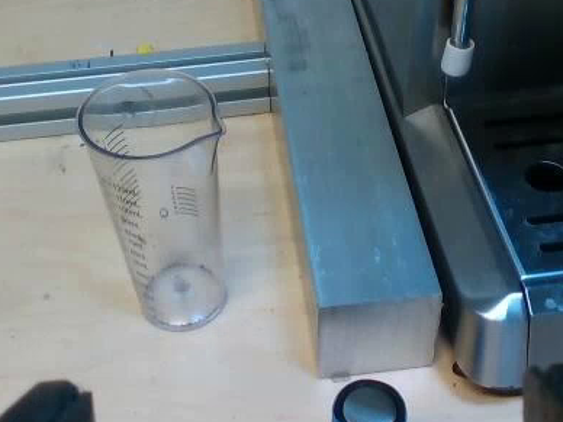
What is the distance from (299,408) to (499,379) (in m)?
0.084

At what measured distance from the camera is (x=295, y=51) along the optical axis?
0.463 metres

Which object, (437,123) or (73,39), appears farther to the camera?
(73,39)

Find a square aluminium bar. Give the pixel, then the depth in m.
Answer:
[341, 164], 0.402 m

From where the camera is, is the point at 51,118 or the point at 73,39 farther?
the point at 73,39

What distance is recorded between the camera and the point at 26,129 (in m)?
0.493

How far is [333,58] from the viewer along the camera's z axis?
0.457m

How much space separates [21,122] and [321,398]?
238 millimetres

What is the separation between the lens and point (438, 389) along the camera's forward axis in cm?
37.6

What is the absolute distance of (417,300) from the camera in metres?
0.348

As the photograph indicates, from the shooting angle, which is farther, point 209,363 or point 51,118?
point 51,118

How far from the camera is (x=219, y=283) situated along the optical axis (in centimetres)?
39.5

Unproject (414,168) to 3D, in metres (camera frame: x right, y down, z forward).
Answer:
(0.060, -0.019, 0.398)

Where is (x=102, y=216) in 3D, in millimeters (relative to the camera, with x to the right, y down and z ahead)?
(-92, 3, 453)

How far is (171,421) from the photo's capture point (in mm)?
370

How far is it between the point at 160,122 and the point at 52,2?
270mm

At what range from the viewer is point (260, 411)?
37.1cm

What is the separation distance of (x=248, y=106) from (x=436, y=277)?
19.1cm
